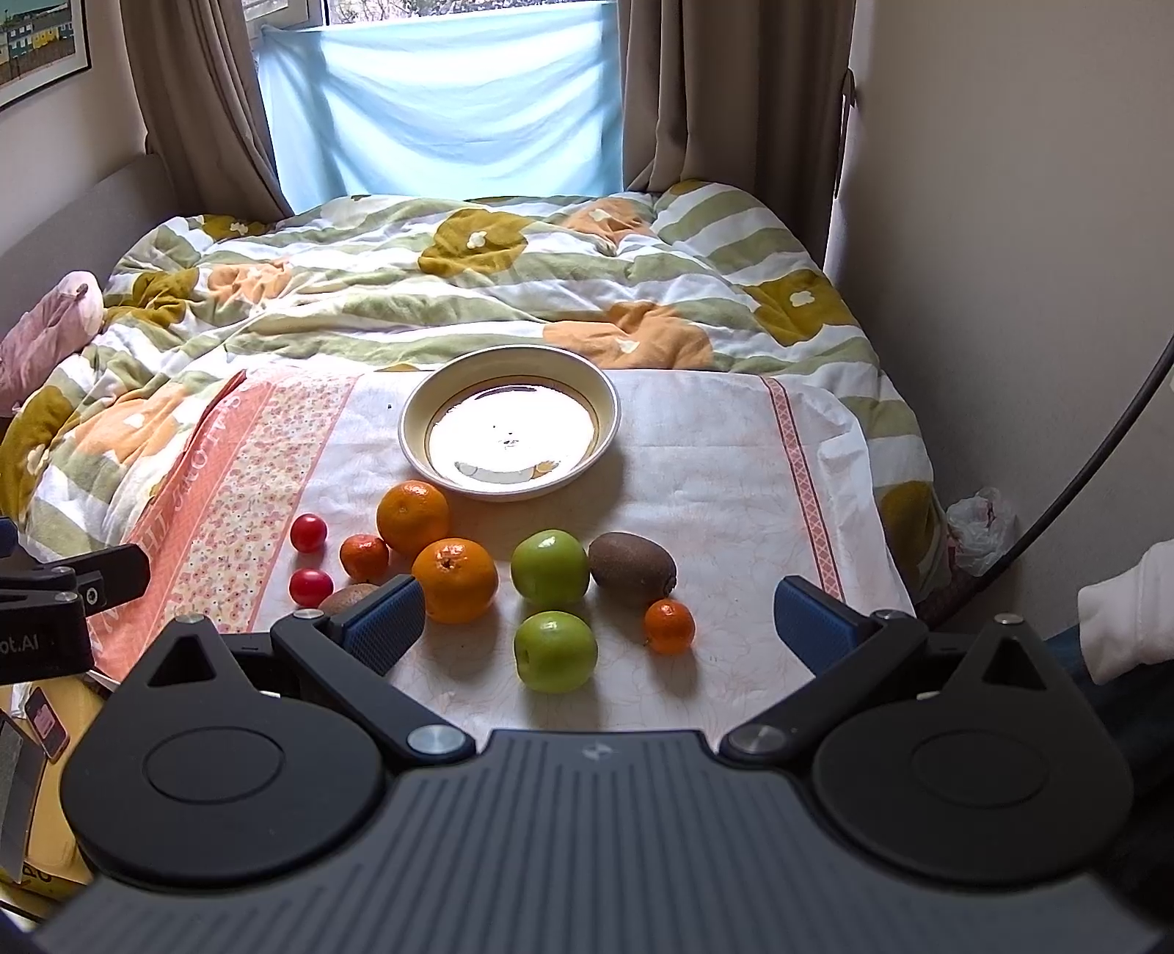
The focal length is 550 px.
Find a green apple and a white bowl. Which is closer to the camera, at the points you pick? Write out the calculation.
Green apple: pixel (556, 650), depth ≈ 32.0 cm
White bowl: pixel (511, 422), depth ≈ 52.3 cm
Comparison: 32.0 < 52.3
Closer: green apple
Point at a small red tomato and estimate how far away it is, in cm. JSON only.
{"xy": [307, 534], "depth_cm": 41.0}
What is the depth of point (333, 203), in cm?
136.9
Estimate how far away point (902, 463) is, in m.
0.69
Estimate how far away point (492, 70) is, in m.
1.34
